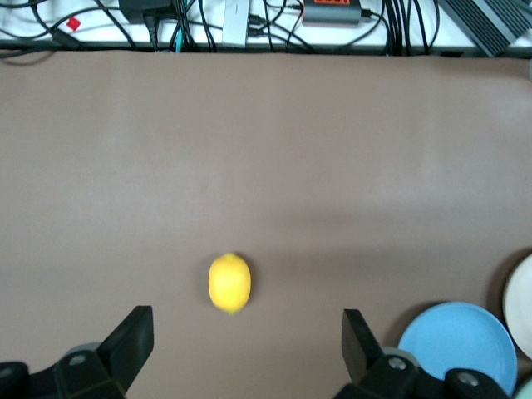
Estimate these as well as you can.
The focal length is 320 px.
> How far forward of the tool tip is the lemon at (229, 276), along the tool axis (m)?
0.291 meters
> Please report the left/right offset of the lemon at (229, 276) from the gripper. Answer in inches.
1.8 inches left
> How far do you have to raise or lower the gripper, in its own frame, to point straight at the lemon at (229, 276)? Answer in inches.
2.7 inches down
